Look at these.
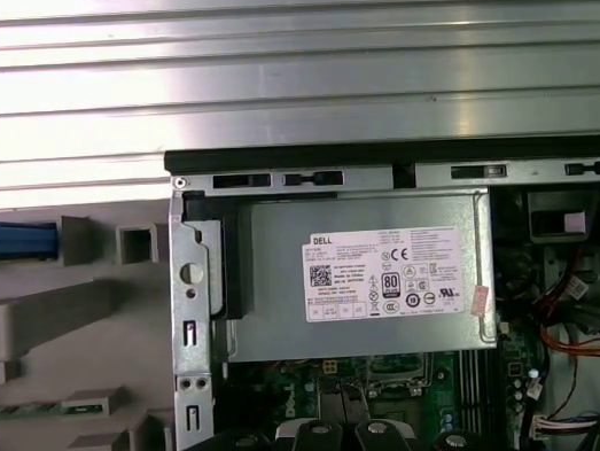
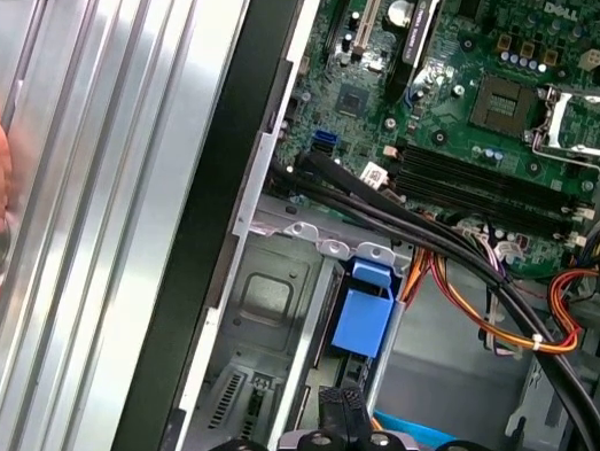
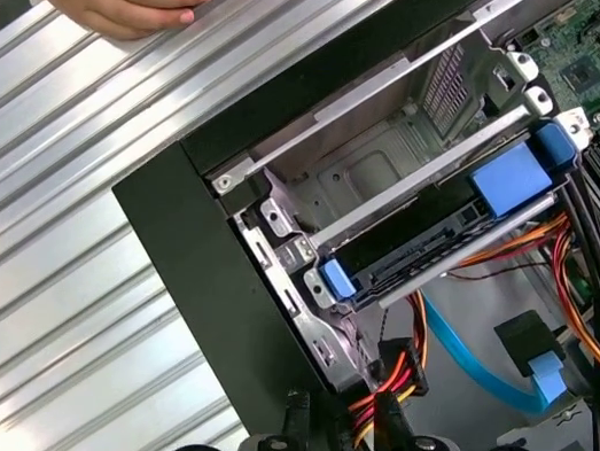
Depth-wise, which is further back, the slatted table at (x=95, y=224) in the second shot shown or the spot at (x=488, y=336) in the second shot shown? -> slatted table at (x=95, y=224) in the second shot shown
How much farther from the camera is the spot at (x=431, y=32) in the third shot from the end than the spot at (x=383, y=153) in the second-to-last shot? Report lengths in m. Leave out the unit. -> 0.059
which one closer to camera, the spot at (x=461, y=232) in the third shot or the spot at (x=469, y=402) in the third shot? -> spot at (x=461, y=232) in the third shot
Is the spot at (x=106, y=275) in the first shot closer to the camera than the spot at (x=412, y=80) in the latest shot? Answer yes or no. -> No
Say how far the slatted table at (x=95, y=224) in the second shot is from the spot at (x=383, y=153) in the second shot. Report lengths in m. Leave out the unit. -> 0.232
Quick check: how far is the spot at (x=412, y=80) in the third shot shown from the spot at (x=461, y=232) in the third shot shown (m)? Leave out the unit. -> 0.141
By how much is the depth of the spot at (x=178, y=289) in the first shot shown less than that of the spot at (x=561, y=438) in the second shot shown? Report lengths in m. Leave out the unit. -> 0.092
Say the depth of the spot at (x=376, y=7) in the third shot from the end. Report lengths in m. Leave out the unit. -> 0.381
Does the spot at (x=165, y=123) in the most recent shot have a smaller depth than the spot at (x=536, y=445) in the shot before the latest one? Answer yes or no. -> No
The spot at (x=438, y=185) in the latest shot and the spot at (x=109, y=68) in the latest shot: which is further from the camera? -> spot at (x=109, y=68) in the latest shot
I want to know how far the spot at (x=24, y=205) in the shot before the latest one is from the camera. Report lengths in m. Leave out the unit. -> 0.367
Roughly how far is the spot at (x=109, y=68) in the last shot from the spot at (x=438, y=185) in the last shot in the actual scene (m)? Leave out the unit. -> 0.313
